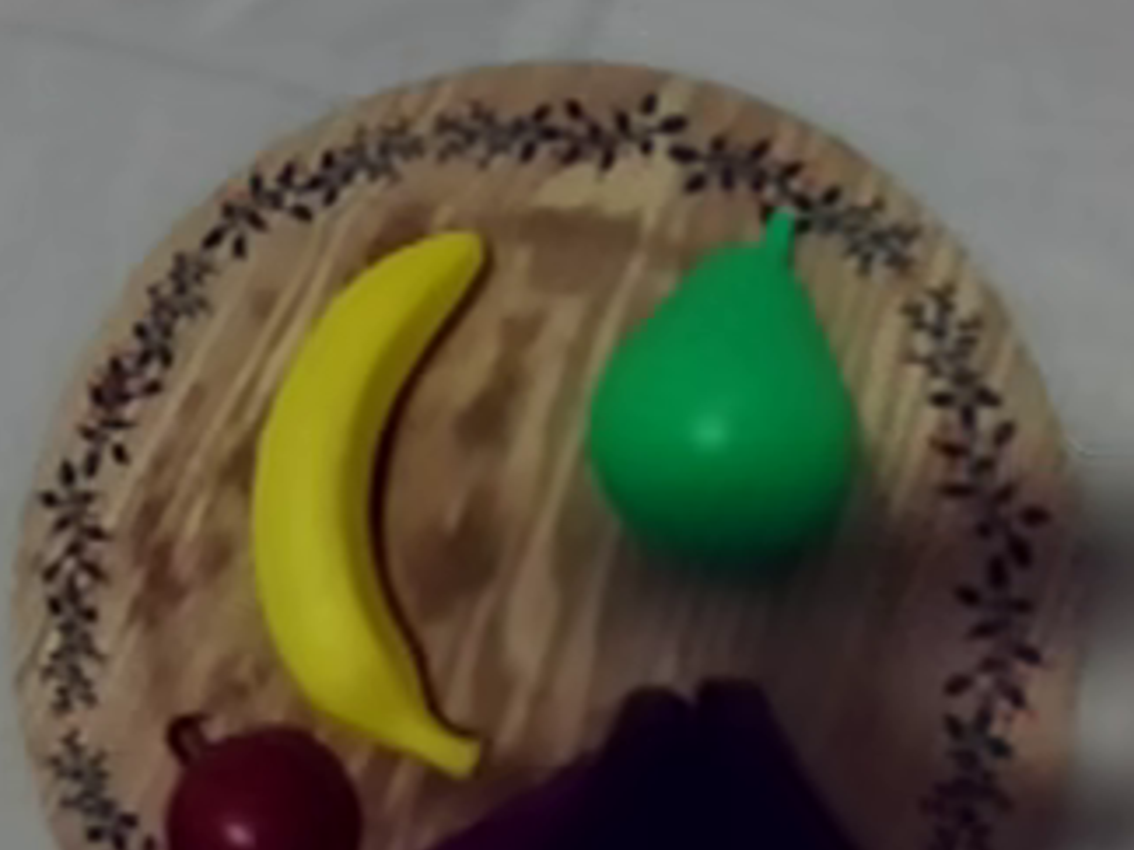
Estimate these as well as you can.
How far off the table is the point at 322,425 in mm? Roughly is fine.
35 mm
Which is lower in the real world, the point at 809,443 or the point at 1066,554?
The point at 1066,554
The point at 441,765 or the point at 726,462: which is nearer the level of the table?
The point at 441,765
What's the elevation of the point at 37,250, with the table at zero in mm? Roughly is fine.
0 mm
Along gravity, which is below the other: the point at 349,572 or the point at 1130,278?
The point at 1130,278
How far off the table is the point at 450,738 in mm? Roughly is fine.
15 mm
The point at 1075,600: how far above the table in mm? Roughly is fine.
17 mm
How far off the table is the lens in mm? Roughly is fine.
350 mm
